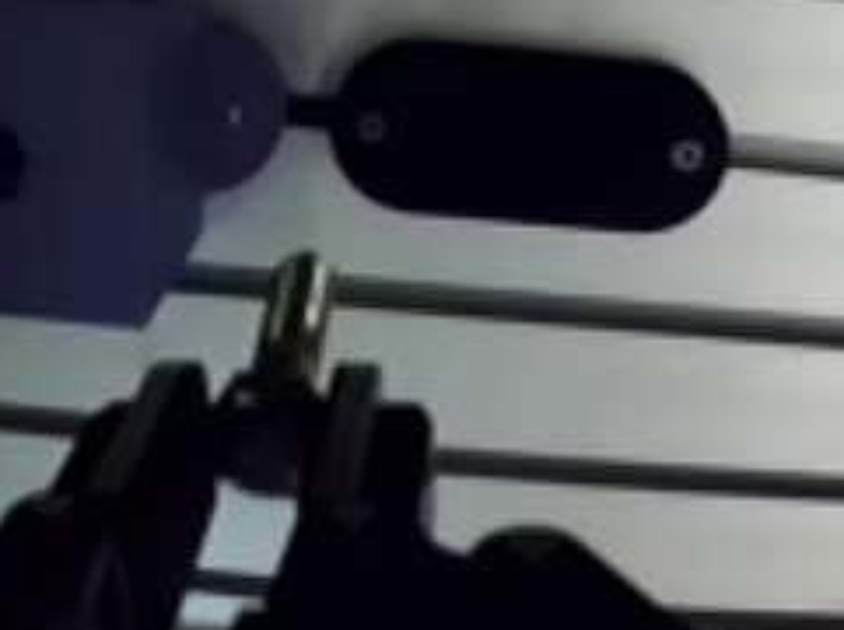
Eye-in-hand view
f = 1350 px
Question: Within the frame, could more equal-width items be lined up side by side to the right of the blue block at pixel 61,99 than to its left?
(A) no
(B) yes
Answer: (B)

Question: In the picture, is moving to the blue block at pixel 61,99 from the centre a move towards or away from the left edge?
(A) away from
(B) towards
Answer: (B)

